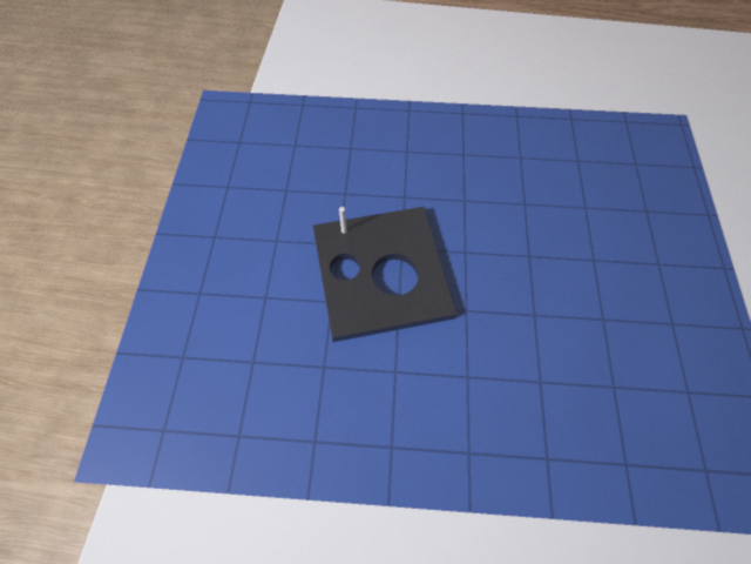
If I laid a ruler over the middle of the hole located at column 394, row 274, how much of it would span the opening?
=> 3.9 cm
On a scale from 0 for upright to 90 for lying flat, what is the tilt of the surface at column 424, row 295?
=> 90 degrees
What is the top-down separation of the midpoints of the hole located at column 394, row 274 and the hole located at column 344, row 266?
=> 4.2 cm
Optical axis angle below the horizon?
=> 63 degrees
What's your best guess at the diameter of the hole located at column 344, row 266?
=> 2.6 cm
